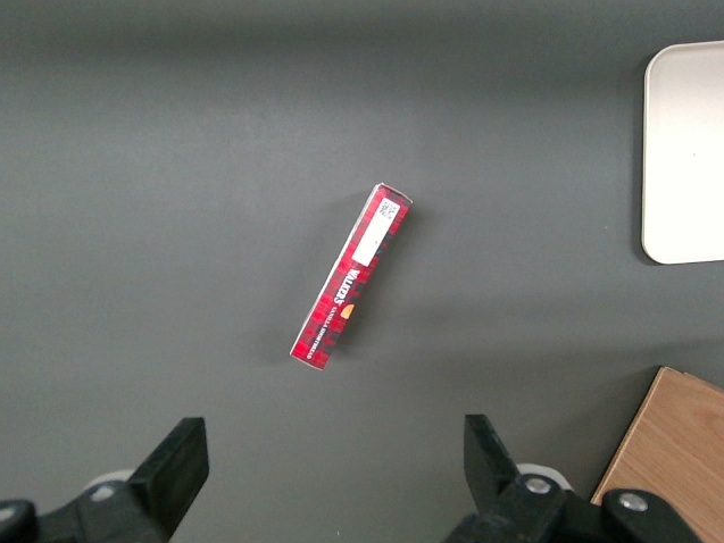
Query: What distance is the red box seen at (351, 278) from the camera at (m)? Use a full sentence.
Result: The distance between the lens and the red box seen at (351, 278) is 0.484 m.
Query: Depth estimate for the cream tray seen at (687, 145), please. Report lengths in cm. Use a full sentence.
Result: The range from the camera to the cream tray seen at (687, 145) is 54.3 cm.
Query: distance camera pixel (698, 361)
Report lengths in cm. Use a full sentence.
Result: Seen from the camera, pixel (698, 361) lies at a depth of 58.1 cm.
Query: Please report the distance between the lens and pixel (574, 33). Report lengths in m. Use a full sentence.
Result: The z-distance from the camera to pixel (574, 33) is 0.524 m.
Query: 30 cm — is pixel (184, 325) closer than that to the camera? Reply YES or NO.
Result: NO
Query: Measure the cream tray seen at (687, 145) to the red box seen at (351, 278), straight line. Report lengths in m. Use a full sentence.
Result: Measured point to point, the cream tray seen at (687, 145) and the red box seen at (351, 278) are 0.449 m apart.
